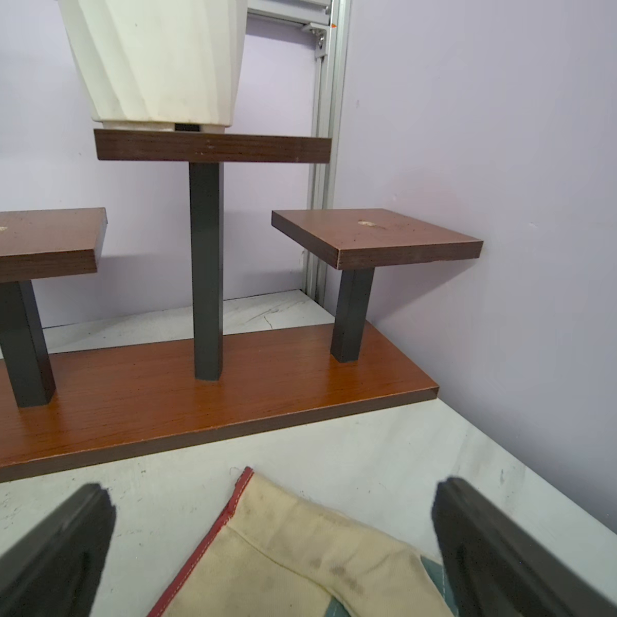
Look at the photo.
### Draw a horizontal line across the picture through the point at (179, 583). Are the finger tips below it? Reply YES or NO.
NO.

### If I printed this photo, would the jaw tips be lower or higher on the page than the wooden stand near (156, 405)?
In the photo, the jaw tips appear lower than the wooden stand near (156, 405).

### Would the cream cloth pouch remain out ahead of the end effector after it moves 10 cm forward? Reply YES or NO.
NO

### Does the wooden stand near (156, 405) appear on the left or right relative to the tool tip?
The wooden stand is positioned to the gripper's left.

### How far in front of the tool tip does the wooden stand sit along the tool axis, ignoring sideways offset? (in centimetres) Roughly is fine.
The approach-axis offset between the TCP and the wooden stand is 19 cm.

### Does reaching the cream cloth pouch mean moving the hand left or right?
With the gripper as reference, the cream cloth pouch sits to the right.

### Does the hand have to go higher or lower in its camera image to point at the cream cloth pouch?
To face the cream cloth pouch head-on, the arm should shift in its camera frame down.

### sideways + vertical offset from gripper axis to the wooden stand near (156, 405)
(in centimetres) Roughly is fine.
The alignment correction needed for the wooden stand near (156, 405) in the gripper's own frame is 11 cm to the left and 14 cm down.

